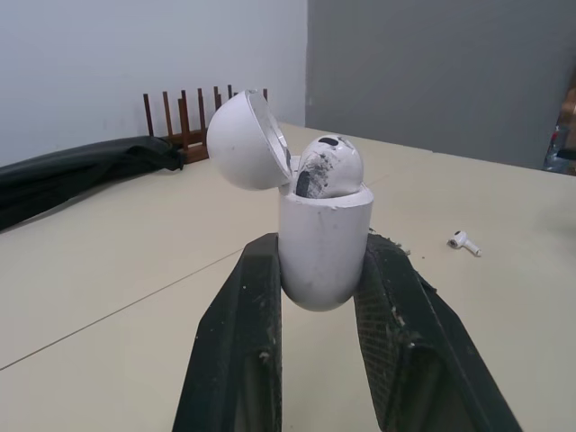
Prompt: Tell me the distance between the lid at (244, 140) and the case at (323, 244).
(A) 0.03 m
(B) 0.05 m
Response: A

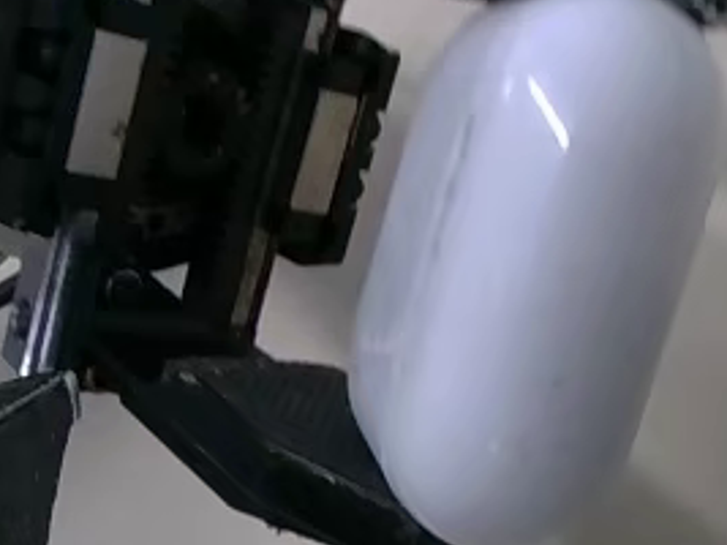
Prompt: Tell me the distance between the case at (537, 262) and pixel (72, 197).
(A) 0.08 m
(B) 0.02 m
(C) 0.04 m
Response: A

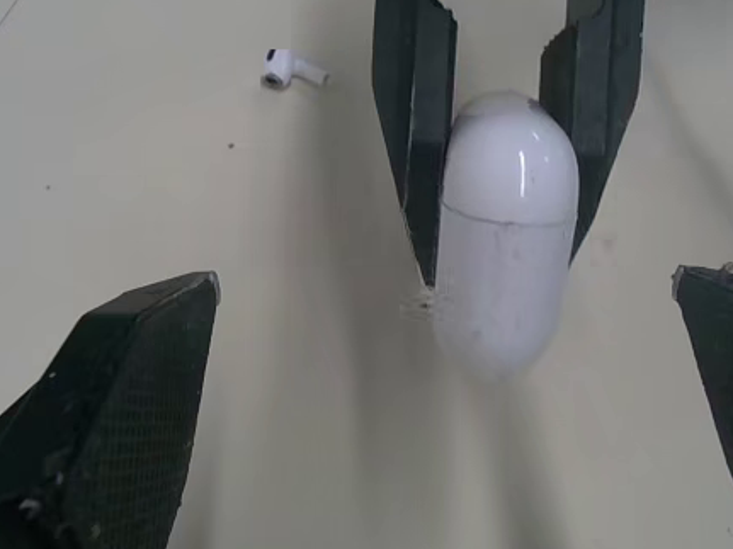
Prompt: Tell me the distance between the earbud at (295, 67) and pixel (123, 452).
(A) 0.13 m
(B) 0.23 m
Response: B

